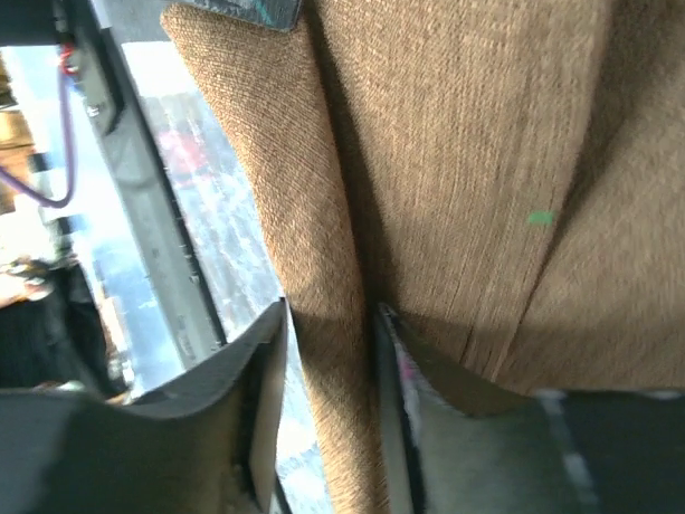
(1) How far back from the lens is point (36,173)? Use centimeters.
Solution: 67.8 centimetres
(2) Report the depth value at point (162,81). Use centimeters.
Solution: 24.2 centimetres
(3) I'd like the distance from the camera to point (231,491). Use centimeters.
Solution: 7.0 centimetres
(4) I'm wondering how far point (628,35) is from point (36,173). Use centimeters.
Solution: 81.2 centimetres
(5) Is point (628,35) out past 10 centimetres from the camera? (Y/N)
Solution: N
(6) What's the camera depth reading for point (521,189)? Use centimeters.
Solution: 10.1 centimetres
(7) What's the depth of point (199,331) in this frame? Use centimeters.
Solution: 33.2 centimetres
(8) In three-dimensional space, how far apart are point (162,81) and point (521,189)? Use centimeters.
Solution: 21.7 centimetres
